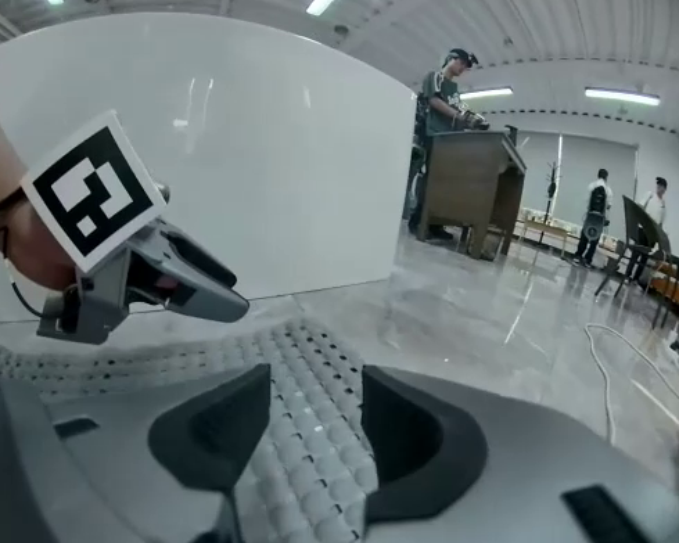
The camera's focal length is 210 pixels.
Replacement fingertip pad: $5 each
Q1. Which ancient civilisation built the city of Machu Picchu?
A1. The Inca civilisation built Machu Picchu.

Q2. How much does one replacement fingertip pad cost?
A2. $5 each

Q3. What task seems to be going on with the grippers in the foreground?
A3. Working over a bumpy, light-coloured mat

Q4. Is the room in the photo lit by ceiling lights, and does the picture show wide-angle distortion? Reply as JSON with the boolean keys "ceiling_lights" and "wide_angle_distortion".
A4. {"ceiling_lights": true, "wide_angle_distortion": true}

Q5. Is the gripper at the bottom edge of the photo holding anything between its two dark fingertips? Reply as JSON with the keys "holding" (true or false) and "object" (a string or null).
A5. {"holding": false, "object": null}

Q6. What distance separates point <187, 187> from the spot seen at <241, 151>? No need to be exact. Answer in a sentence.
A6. The segment joining point <187, 187> and the spot seen at <241, 151> has a length of 116 mm.

